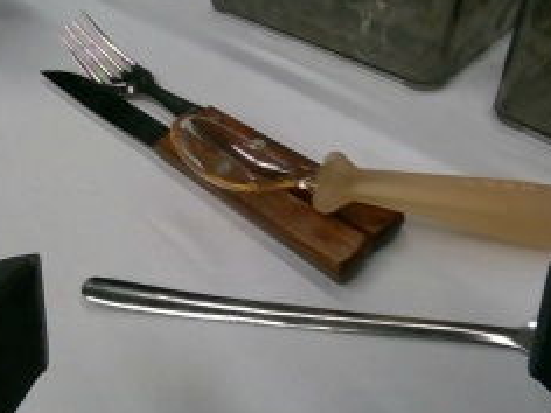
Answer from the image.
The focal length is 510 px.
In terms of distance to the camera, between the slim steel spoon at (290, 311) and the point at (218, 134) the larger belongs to the point at (218, 134).
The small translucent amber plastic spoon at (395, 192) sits 0.16 metres from the camera.
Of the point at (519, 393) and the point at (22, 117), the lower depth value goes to the point at (519, 393).
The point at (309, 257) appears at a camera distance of 0.16 metres.
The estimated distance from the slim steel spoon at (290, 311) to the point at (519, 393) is 0.06 metres.
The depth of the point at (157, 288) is 0.16 metres.
